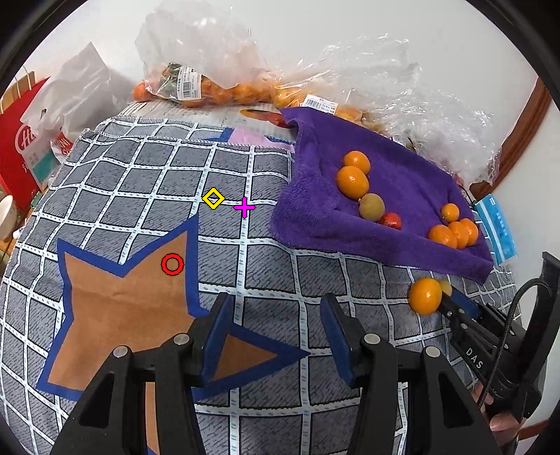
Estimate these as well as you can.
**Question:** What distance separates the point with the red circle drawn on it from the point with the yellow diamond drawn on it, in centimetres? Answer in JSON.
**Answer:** {"estimate_cm": 6.8}

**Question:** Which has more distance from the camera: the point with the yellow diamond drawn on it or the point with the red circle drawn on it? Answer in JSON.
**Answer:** {"estimate": "point with the yellow diamond drawn on it"}

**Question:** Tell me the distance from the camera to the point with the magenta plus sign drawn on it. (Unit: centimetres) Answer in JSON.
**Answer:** {"estimate_cm": 17.4}

